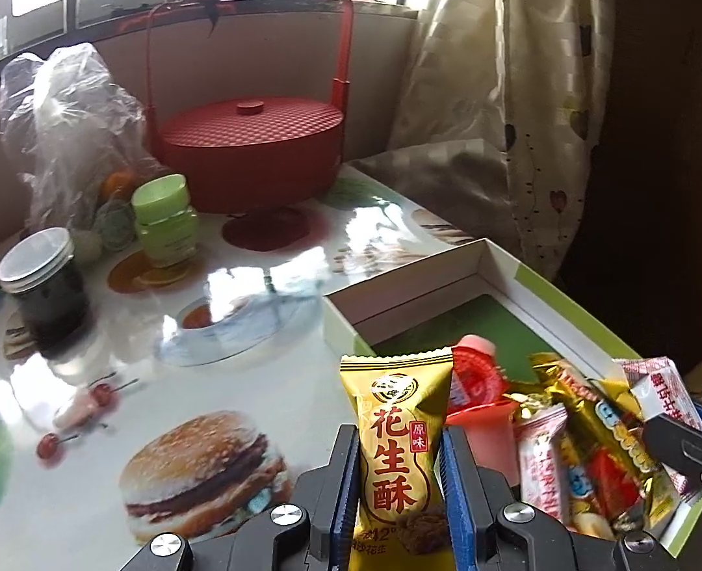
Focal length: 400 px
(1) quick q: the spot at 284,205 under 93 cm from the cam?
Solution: Yes
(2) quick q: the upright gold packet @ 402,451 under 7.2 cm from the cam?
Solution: No
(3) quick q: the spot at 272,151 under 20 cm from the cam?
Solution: No
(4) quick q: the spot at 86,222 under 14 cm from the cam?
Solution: No
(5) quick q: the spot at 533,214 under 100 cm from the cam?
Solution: Yes
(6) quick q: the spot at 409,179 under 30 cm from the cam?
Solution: No
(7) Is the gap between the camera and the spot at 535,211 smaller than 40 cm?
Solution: No
